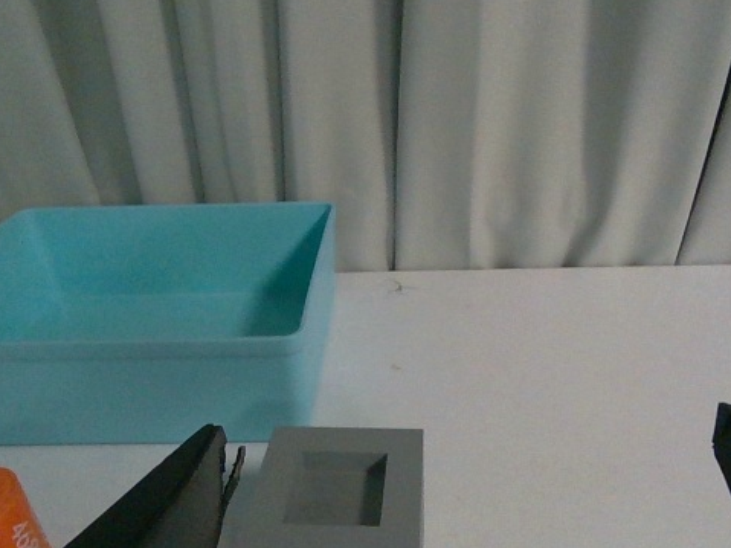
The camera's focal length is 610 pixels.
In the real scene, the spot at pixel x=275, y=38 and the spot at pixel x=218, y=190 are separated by 16.5 centimetres, point to point.
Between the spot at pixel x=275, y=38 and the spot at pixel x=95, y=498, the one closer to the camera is the spot at pixel x=95, y=498.
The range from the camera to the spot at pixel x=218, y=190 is 64.9 centimetres.
